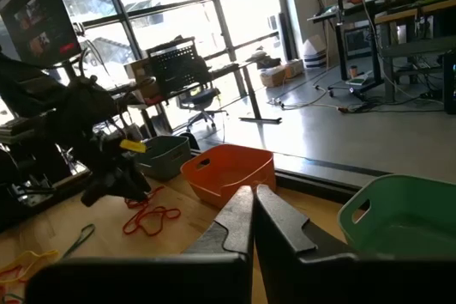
Q: Need the left-right offset of the green basket at (429, 218) wrt the fingertips. Measure in inches. Round it. Count left as positive.
A: -7
Q: How far does the hand have to reach forward to get level with the orange basket at (229, 167)? Measure in inches. Round it.
A: 15
Q: In the wrist image, what vertical offset does the green basket at (429, 218) have from the end effector's pointing axis? Measure in inches. Round it. Use signs: + is down.
A: 4
Q: What's the along-axis gap between the gripper tips and the green basket at (429, 218)? Measure in inches. Round it.
A: 5
